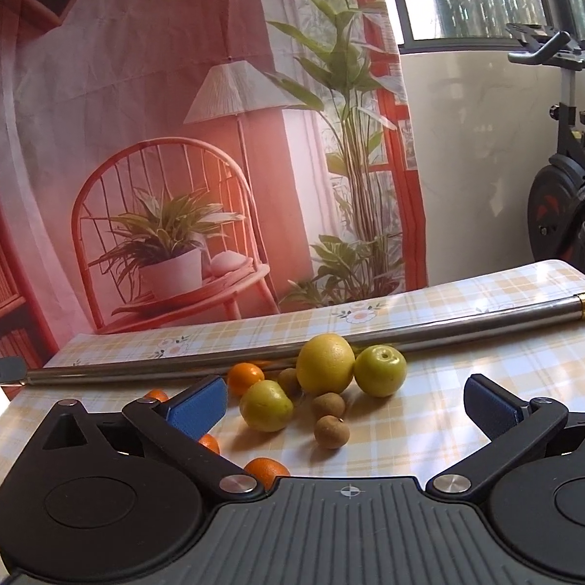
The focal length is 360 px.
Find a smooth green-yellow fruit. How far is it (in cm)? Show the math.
Pixel: (380, 371)
Edges: (361, 389), (398, 351)
Apparent size = √((398 - 361)² + (389 - 351)²) = 53 px
Physical size ≈ 4.7 cm
Distance from the camera = focal length × physical size / apparent size = 360 × 4.7 / 53 = 31.9 cm
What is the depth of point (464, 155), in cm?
127.7
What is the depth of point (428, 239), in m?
1.407
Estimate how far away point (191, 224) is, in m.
0.698
